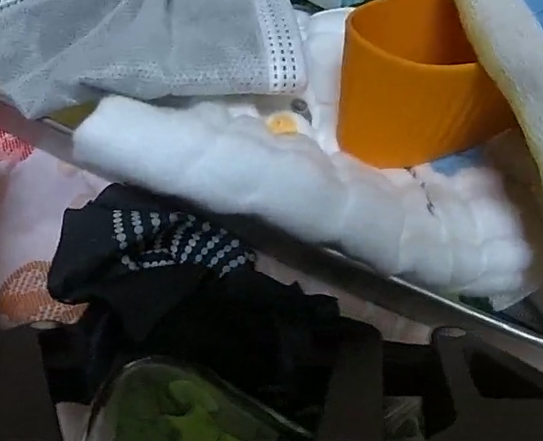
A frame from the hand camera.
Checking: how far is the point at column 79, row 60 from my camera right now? 0.136 meters
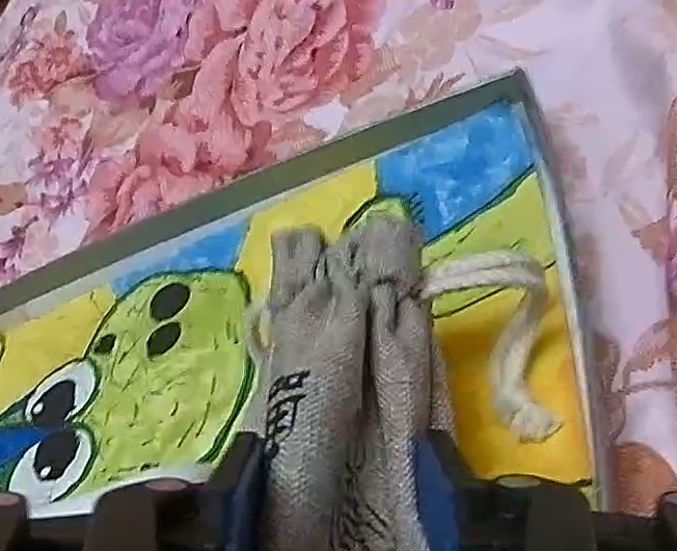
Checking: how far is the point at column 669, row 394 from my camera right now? 0.186 meters
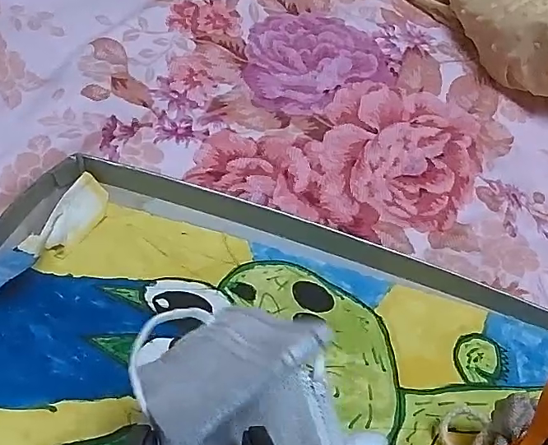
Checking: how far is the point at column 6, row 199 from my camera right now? 0.316 meters
